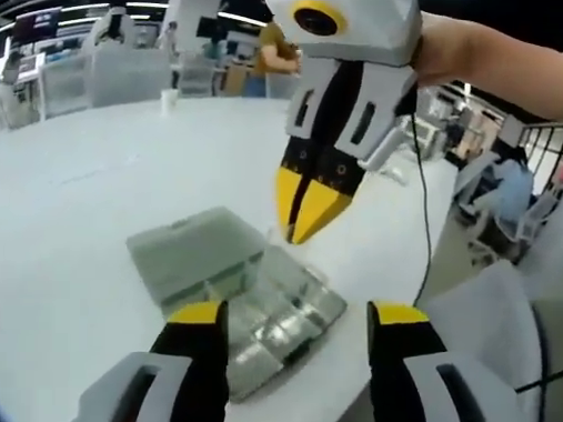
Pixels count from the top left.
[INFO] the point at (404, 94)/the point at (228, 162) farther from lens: point at (228, 162)
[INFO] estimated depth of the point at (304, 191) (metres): 0.149
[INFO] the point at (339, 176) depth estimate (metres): 0.130
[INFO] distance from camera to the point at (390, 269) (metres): 0.369
